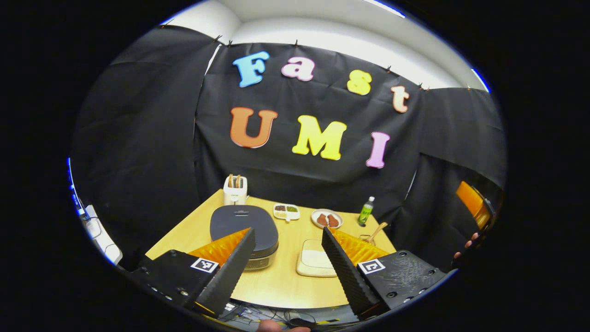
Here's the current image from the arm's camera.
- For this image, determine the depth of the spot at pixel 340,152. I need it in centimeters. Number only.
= 95.6
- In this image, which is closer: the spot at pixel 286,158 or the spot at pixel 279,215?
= spot at pixel 279,215
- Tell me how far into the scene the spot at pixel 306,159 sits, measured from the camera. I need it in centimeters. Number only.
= 97.7
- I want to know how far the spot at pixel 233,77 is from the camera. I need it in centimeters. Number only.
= 78.1
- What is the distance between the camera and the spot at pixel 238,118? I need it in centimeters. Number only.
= 87.9
